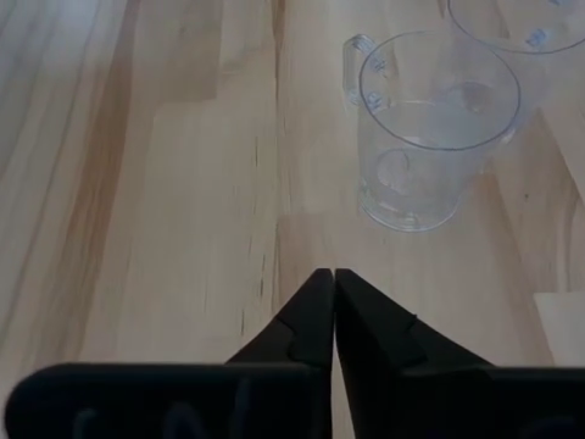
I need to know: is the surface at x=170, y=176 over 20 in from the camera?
No.
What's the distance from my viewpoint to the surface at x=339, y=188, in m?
0.255 m, roughly.
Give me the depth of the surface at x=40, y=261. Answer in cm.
The camera is 25.1 cm from the surface at x=40, y=261.
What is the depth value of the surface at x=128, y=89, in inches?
Roughly 12.5 in.
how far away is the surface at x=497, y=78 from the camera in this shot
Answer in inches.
Its depth is about 11.3 in.
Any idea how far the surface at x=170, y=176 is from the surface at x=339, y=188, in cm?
roughly 11.6 cm
